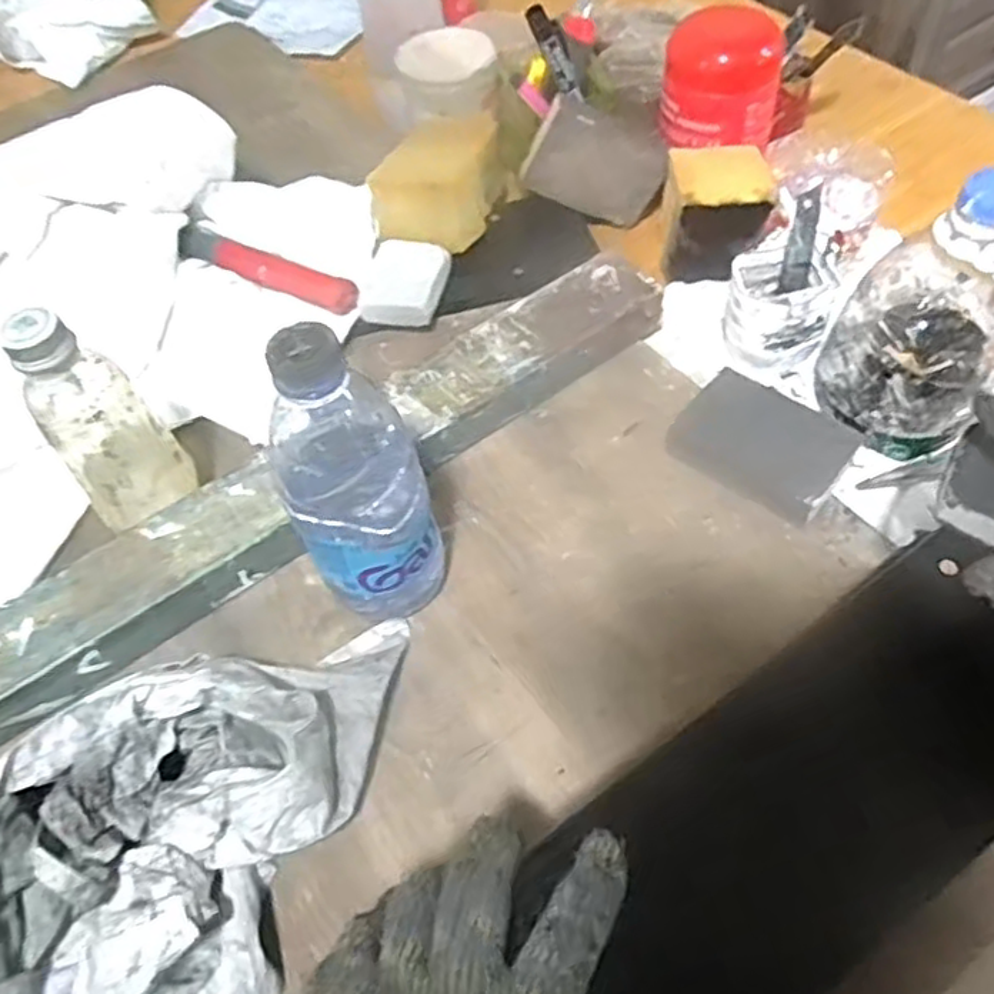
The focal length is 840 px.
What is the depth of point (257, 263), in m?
0.606
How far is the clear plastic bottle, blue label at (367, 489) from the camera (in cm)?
41.2
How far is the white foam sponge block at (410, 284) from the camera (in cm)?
60.7
